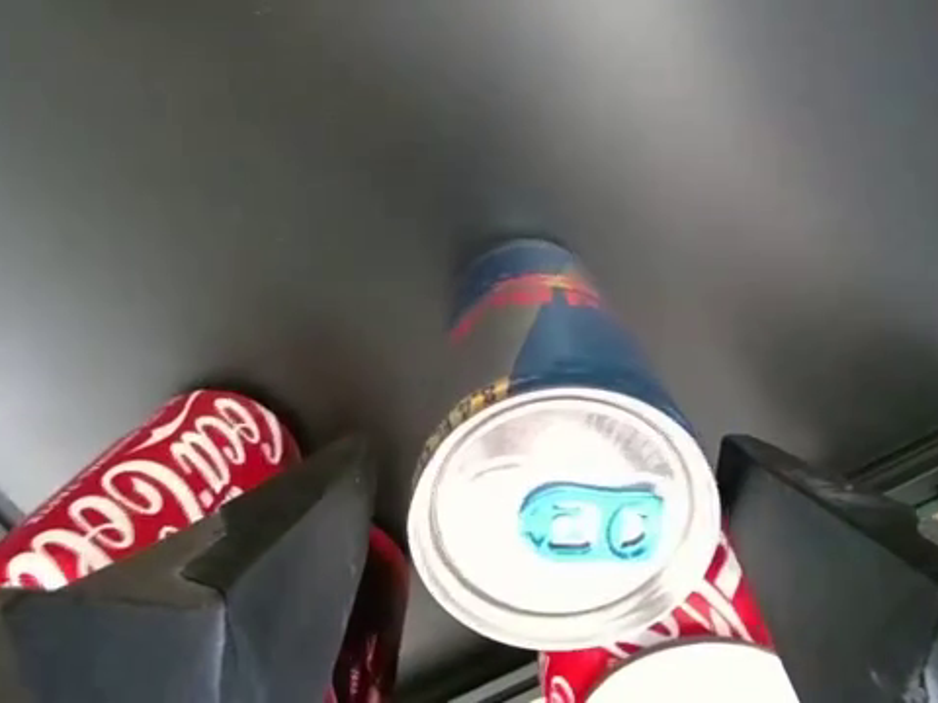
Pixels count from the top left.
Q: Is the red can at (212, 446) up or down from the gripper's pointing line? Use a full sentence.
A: In the gripper's frame, the vertical direction toward the red can at (212, 446) is down.
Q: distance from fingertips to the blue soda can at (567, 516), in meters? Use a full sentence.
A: The distance from the fingertips to the blue soda can at (567, 516) is 0.009 m.
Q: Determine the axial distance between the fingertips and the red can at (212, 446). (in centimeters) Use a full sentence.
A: The forward distance from the fingertips along the approach axis to the red can at (212, 446) is 8.1 cm.
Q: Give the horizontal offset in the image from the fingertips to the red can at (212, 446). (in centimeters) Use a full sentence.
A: Taken left-right from the claw, the red can at (212, 446) is located 9.7 cm to the left.
